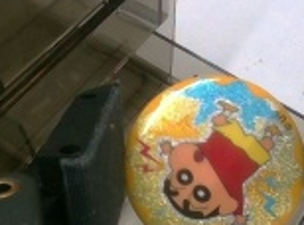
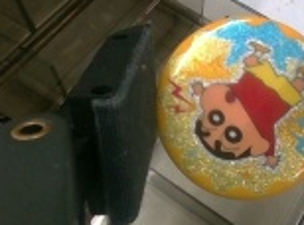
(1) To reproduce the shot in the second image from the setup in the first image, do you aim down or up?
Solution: down
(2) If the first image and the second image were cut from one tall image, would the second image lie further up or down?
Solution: down
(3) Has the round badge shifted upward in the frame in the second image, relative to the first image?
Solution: yes
